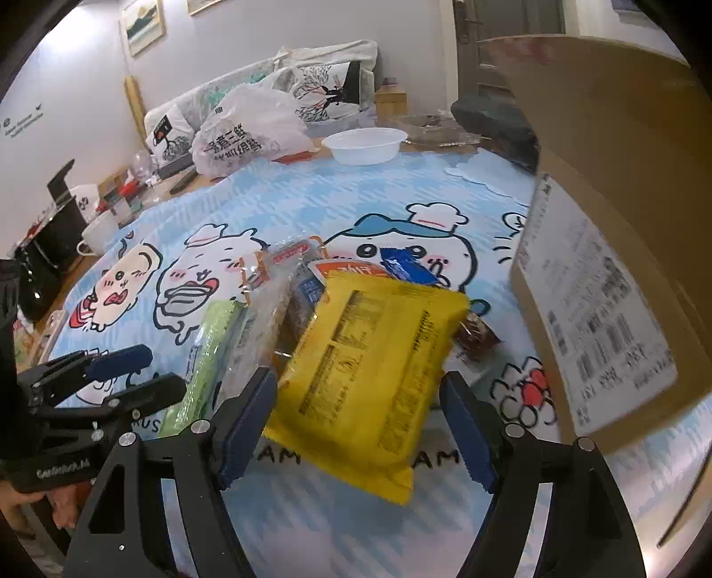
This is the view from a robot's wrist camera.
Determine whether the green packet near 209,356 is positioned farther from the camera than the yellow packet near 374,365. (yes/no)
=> Yes
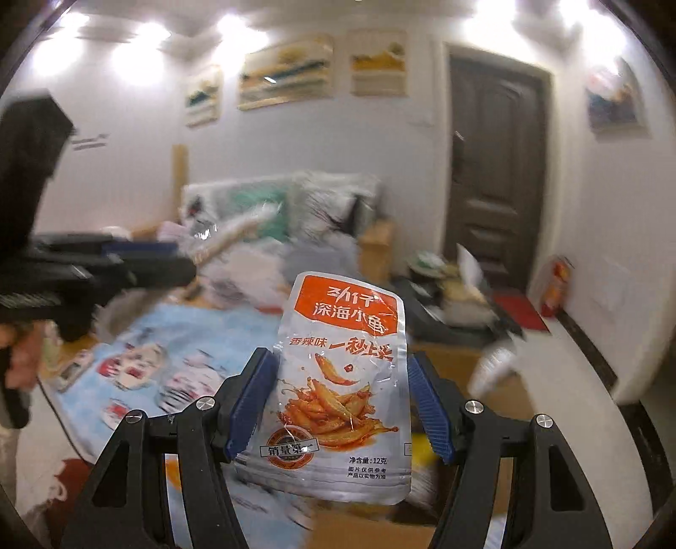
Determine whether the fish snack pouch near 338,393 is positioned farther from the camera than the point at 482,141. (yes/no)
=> No
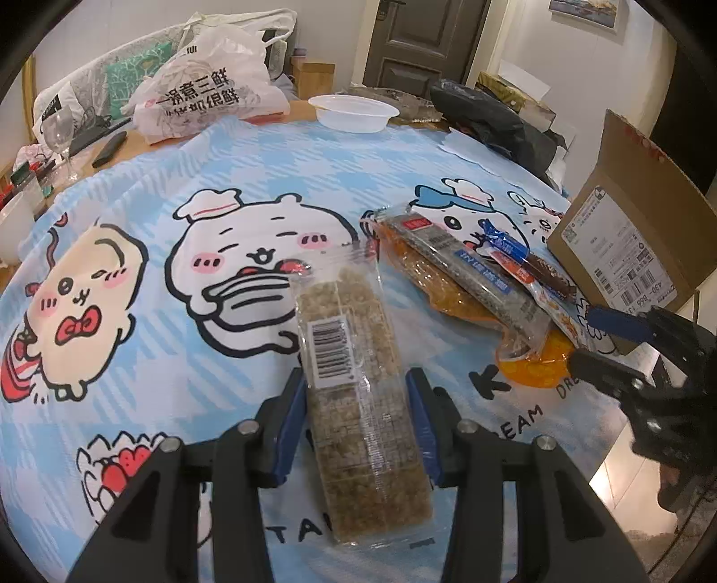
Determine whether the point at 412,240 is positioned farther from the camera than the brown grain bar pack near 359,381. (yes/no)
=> Yes
